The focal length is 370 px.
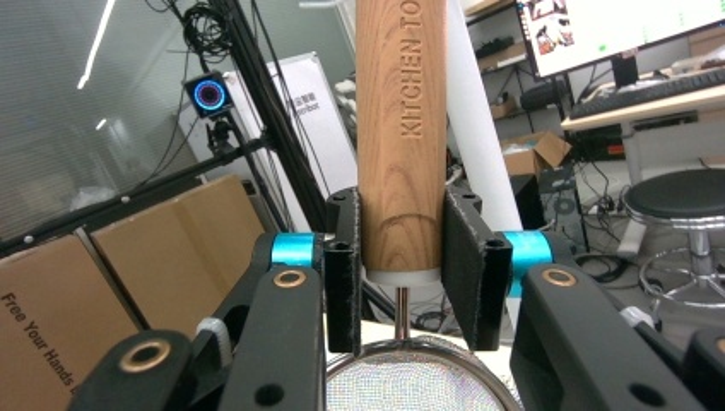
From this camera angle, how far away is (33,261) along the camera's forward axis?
5.052ft

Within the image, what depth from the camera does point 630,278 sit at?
1391 millimetres

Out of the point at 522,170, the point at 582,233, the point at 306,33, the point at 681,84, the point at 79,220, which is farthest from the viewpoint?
the point at 306,33

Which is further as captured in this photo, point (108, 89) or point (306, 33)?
point (306, 33)

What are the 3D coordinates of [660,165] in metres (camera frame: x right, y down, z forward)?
(1.278, -0.170, 1.577)

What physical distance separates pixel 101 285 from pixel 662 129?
253.0 centimetres

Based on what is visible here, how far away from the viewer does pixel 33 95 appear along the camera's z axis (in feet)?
7.299

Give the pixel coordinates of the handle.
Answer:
(402, 129)

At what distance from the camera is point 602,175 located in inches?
87.91

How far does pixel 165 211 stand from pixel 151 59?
4.632 feet

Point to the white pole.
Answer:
(479, 129)

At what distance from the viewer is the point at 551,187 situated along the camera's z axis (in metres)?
1.607

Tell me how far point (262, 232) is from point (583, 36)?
1.838 metres

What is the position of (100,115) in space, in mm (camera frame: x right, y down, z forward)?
(-1734, -591, 2438)

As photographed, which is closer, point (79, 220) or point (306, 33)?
point (79, 220)

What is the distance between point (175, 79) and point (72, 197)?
1071mm

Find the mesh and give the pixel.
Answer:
(414, 386)

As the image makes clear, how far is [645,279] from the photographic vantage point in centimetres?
117.0

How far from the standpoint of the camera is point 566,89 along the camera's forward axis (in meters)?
2.601

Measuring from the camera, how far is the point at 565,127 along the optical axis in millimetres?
1339
